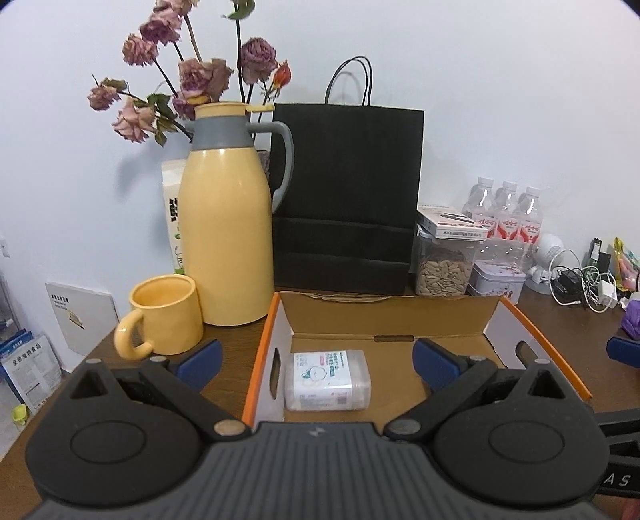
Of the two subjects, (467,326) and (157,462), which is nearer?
(157,462)

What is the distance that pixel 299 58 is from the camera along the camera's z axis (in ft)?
1.570

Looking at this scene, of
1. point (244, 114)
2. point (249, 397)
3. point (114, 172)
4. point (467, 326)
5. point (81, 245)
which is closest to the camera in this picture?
point (249, 397)

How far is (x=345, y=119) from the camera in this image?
434 millimetres

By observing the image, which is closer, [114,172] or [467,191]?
[467,191]

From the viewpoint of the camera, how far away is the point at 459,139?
0.509 m

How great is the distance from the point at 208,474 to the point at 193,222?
36.0 centimetres

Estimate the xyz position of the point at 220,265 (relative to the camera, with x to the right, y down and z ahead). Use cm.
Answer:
(-12.8, -0.2, 37.8)

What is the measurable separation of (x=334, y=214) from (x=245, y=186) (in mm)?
175

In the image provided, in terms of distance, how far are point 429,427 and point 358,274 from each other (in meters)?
0.461

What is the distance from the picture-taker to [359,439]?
0.055 meters

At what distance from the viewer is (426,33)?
0.428 meters

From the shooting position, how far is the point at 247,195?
367 mm

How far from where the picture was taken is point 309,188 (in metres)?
0.482

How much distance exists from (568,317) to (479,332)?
25.8 centimetres

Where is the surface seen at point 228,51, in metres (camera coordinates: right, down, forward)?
(-0.184, -0.439, 0.474)

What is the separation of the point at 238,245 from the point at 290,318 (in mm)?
116

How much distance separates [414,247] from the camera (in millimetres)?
518

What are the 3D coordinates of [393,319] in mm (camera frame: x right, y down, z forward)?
(101, 71, 387)

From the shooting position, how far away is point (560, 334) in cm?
39.0

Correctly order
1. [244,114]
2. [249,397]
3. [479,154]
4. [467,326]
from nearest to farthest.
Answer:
[249,397] < [244,114] < [467,326] < [479,154]

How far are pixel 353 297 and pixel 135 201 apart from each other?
0.594 metres

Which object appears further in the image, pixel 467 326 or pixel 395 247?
pixel 395 247
